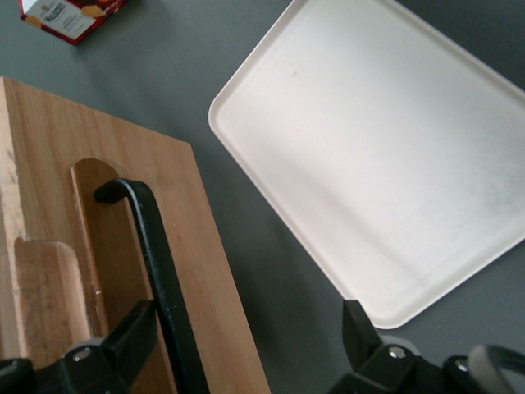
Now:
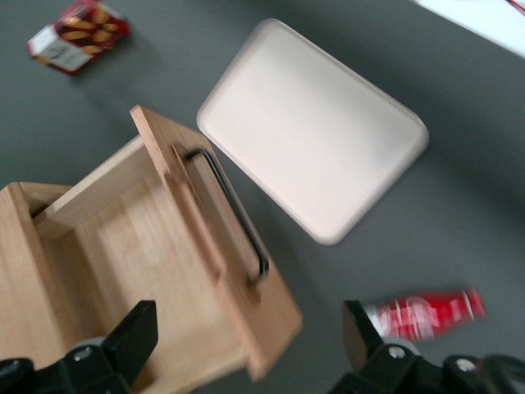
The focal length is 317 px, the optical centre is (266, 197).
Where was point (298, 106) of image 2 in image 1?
[358, 103]
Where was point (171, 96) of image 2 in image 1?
[180, 77]
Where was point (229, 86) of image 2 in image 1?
[257, 67]
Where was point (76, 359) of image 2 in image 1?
on the gripper
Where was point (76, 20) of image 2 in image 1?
out of view
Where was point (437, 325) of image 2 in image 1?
out of view
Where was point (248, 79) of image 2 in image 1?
[287, 57]
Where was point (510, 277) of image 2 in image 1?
out of view
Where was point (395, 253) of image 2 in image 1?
out of view
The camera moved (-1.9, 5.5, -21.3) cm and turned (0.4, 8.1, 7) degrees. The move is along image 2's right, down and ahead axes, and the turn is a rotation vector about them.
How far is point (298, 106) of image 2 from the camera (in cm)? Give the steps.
Match in image 1: (358, 103)
Lens distortion: small
With the camera's turn undone = (358, 103) rotated by (-0.4, -8.1, -7) degrees = (299, 100)
Parallax in y = 100 - 106 = -6 px, too small to triangulate
Depth by eye ~ 59.4 cm
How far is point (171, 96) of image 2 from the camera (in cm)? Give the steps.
Match in image 1: (180, 77)
Lens distortion: small
With the camera's turn undone = (180, 77) rotated by (-0.4, -8.1, -7) degrees = (115, 88)
Parallax in x = 115 - 171 = -56 px
Pixels from centre = 115 - 266 = -151 px
Depth = (focal length * move right - pixels from centre * move ahead) / parallax = (317 * (-1.9) - (-151) * (-21.3)) / (-56) = (-602.3 - 3216.3) / (-56) = -3818.6 / (-56) = 68.2 cm
